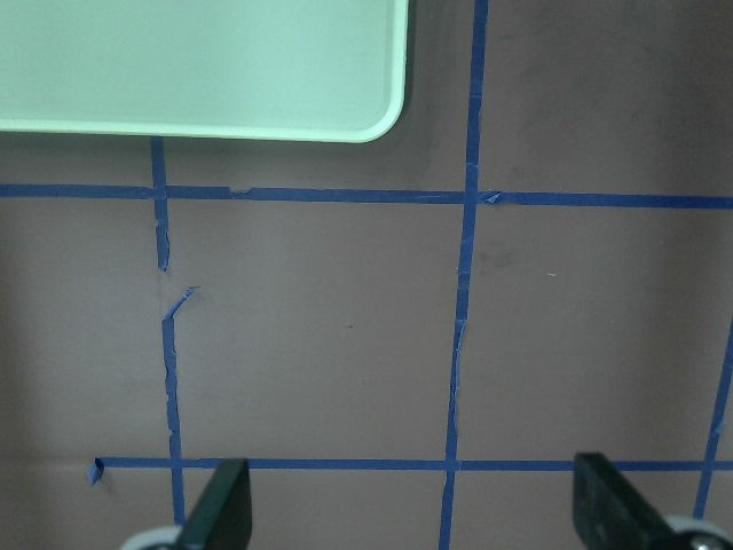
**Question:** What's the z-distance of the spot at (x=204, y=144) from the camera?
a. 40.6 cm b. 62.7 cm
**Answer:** a

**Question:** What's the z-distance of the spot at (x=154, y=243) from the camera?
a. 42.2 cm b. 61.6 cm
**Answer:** a

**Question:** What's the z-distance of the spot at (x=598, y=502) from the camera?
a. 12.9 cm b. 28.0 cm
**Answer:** a

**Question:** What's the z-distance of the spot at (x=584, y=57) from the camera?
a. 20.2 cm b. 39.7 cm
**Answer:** b

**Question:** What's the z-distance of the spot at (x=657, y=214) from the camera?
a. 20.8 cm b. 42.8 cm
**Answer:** b

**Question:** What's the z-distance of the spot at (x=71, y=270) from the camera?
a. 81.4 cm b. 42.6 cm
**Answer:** b

